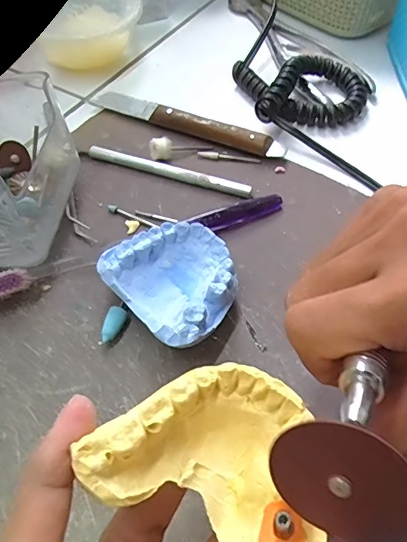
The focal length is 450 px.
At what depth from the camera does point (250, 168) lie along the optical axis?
0.302 meters

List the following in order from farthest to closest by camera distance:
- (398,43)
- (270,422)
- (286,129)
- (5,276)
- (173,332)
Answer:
(398,43) > (286,129) > (5,276) > (173,332) > (270,422)

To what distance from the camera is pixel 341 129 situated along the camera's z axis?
0.328 m

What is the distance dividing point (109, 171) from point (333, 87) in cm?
19.5

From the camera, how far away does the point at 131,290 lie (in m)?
0.231

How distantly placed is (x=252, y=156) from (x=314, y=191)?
0.161 feet

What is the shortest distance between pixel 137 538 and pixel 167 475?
0.074 ft

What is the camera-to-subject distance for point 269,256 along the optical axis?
263 millimetres

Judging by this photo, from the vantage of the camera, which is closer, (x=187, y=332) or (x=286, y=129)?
(x=187, y=332)

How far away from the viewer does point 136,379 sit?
8.82 inches

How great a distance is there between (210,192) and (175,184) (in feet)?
0.080

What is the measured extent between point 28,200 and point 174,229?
86 millimetres

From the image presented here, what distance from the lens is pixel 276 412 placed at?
13.6 cm

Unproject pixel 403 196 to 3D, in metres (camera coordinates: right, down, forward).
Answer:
(0.072, -0.027, 0.159)

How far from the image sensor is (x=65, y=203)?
26.5cm

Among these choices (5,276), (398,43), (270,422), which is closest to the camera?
(270,422)

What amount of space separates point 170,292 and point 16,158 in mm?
131

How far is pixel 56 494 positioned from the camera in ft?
0.406

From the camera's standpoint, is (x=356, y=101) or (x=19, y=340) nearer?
(x=19, y=340)

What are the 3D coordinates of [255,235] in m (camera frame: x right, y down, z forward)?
(0.032, -0.022, 0.273)

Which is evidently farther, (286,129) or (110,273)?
(286,129)

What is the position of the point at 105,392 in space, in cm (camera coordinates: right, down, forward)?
(-4.6, 5.7, 22.0)

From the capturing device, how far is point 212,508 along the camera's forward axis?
0.136 metres
